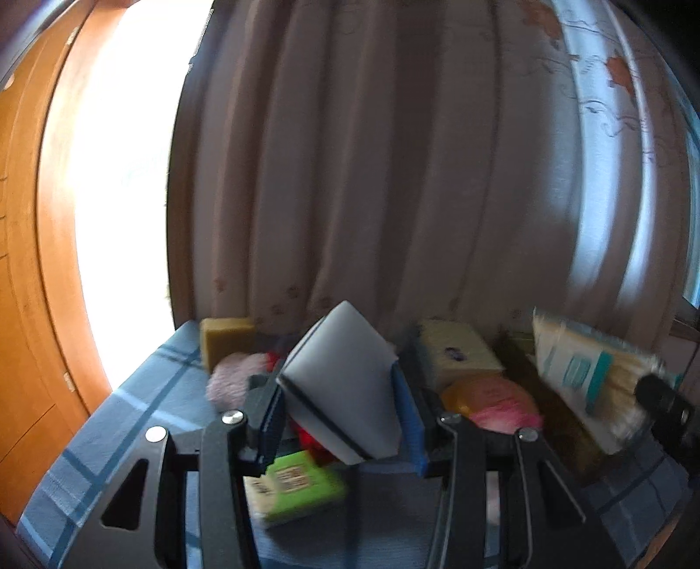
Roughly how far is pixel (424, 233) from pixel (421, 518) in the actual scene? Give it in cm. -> 32 cm.
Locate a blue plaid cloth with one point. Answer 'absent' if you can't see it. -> (145, 394)
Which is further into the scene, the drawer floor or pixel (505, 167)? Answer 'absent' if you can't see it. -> absent
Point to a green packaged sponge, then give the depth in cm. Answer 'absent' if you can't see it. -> (298, 486), 15 cm
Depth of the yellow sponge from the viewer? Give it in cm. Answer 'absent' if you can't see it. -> 28 cm.
